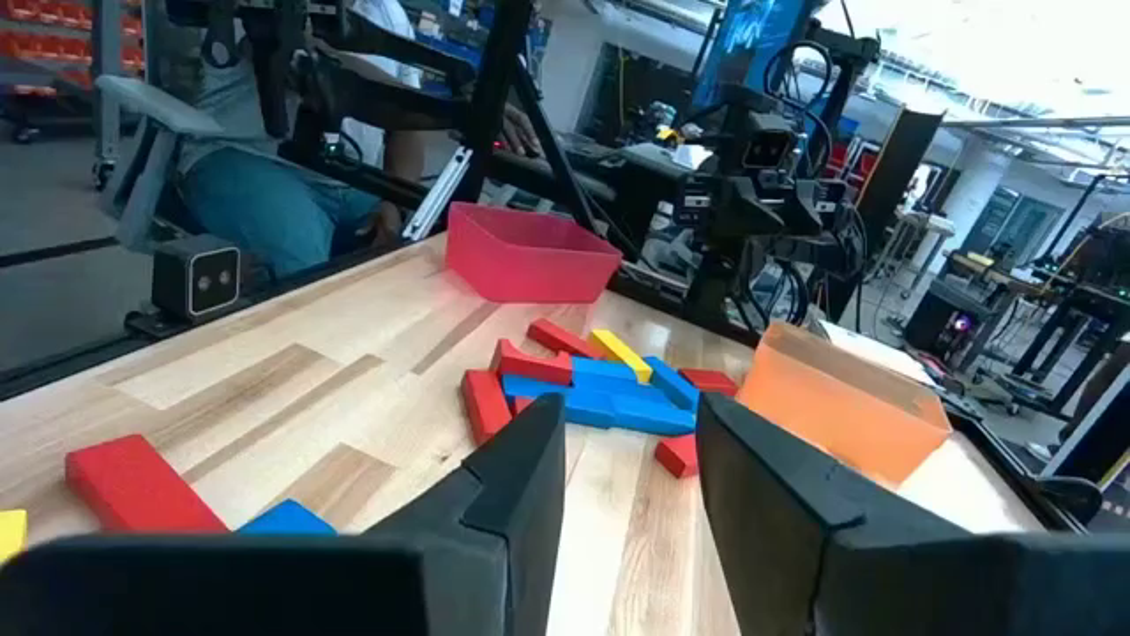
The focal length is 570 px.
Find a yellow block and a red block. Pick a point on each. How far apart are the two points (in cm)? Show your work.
Yellow block: at (618, 352), depth ≈ 55.6 cm
Red block: at (548, 334), depth ≈ 53.8 cm
Offset in the image plane ≈ 7.0 cm
Depth offset = 55.6 − 53.8 = 1.8 cm
Total distance = √(offset in the image plane² + depth offset²) = √(7.0² + 1.8²) = 7.2 cm
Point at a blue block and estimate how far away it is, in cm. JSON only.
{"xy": [288, 520], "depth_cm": 24.6}
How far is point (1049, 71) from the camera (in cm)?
376.2
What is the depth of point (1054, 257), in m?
3.82
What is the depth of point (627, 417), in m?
0.46
